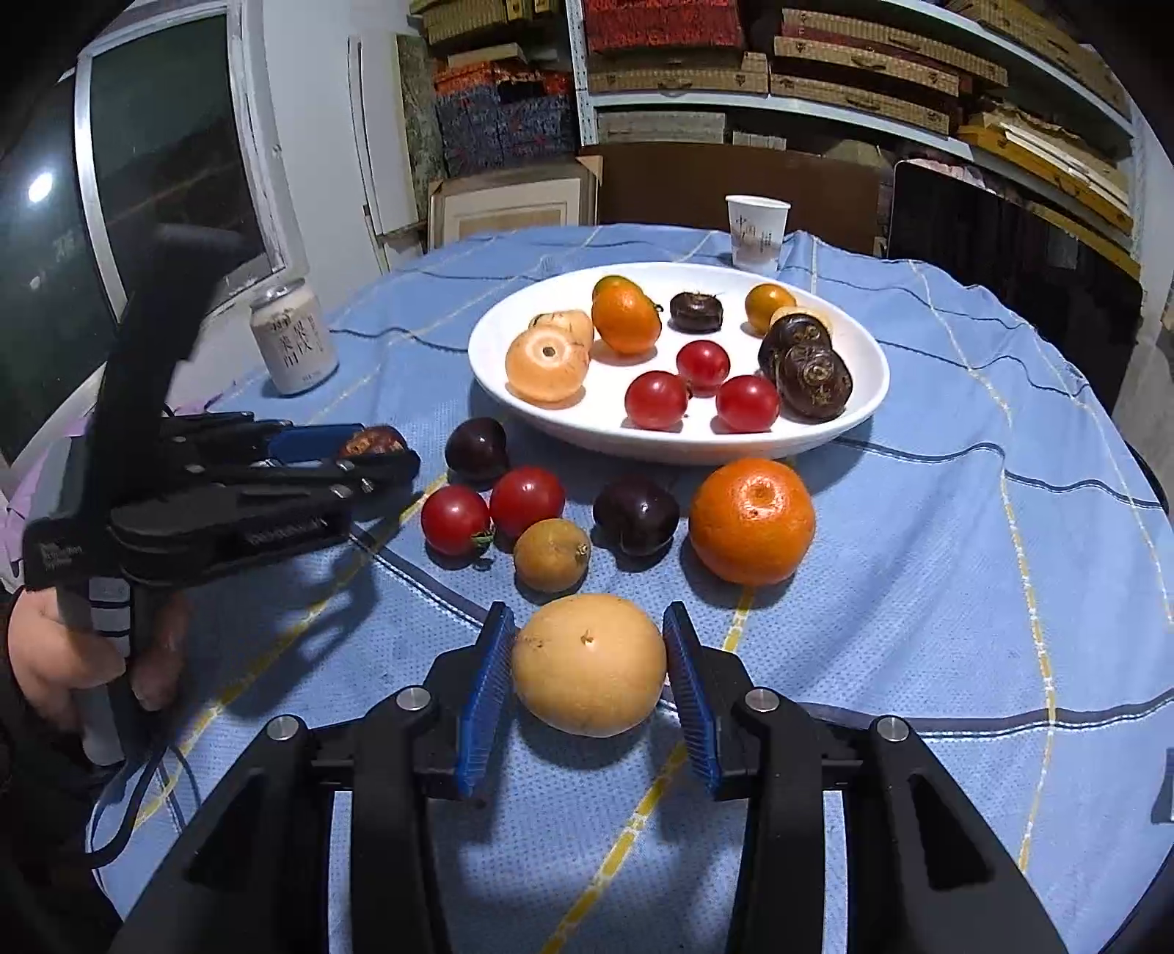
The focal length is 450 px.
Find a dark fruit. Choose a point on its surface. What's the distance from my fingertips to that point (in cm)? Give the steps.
Where the fingertips would meet: pixel (593, 624), depth ≈ 12.9 cm
Dark fruit: pixel (475, 452), depth ≈ 20.7 cm
Forward = object depth - fingertip depth = 20.7 - 12.9 = 7.8 cm
Right of the fingertips ≈ -5.5 cm
Down from the fingertips ≈ -5.9 cm
Straight-line distance = √(forward² + right² + down²) = √(7.8² + (-5.5)² + (-5.9)²) = 11.2 cm
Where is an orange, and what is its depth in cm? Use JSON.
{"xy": [752, 514], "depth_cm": 14.4}
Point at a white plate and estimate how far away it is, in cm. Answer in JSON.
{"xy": [629, 442], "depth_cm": 17.5}
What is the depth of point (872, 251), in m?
0.954
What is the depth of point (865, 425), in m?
0.231
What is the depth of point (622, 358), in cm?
28.1
